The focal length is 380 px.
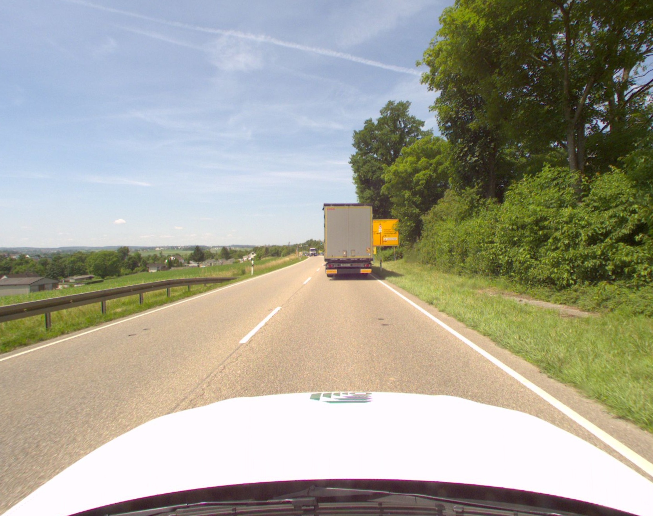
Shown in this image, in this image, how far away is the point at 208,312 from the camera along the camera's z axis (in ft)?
34.7

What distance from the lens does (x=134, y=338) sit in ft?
24.6

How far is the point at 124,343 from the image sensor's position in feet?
23.1

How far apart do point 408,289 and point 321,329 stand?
7.59 metres

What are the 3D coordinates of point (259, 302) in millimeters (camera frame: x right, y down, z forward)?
(-2118, 1374, 12218)

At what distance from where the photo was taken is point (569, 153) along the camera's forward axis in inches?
579

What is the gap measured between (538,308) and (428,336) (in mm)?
3573

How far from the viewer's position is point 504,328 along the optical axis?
21.8 feet

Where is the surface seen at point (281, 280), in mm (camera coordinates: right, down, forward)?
(-2515, 1221, 21739)

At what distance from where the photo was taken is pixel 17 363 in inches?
242

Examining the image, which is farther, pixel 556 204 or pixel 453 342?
pixel 556 204

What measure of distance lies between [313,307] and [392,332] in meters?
3.66

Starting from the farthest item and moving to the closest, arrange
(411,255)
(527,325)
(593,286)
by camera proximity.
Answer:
(411,255) → (593,286) → (527,325)

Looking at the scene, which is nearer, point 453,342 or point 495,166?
point 453,342

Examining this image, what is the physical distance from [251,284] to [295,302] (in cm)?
934

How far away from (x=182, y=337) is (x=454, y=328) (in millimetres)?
5249

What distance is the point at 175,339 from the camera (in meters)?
7.17

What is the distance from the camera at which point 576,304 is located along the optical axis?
377 inches

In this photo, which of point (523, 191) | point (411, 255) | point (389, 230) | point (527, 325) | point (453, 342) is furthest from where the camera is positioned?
point (389, 230)

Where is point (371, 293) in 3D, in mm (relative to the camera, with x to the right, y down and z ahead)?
(1645, 1258, 13610)

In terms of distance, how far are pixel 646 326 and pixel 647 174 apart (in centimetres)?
471

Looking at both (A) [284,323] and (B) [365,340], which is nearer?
(B) [365,340]

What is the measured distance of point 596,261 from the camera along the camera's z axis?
30.7 ft
